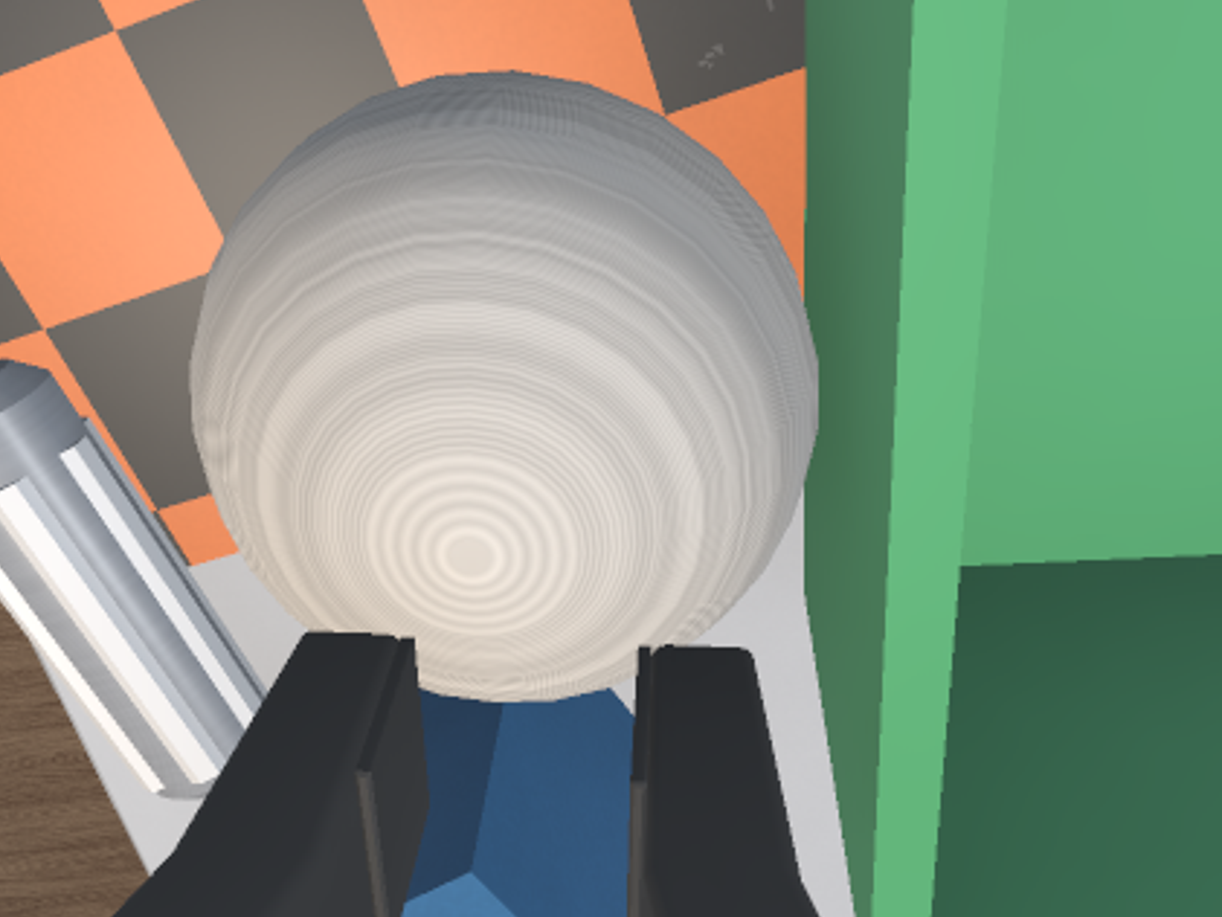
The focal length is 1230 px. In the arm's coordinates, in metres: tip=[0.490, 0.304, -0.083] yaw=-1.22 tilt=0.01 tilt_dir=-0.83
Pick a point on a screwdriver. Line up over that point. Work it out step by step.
Screwdriver: pixel (13, 468)
Spot straight below the gripper: (536, 686)
Error right in the image ≈ -0.060 m
Error up in the image ≈ 0.001 m
Image right, in the arm's axes = (cos(yaw), sin(yaw)) = (cos(-1.22), sin(-1.22)) = (0.344, -0.939)
Image up, in the arm's axes = (-sin(yaw), cos(yaw)) = (0.939, 0.344)
Move = error right × image right + error up × image up = -0.060 × (0.344, -0.939) + 0.001 × (0.939, 0.344) = (-0.020, 0.057) m
Goal = tip + move = (0.490, 0.304) + (-0.020, 0.057) = (0.470, 0.361) m
Length of the move = √((-0.020)² + 0.057²) = 0.060 m
Already lined up (within 0.02 m)? 0.060 ≥ 0.02, so no
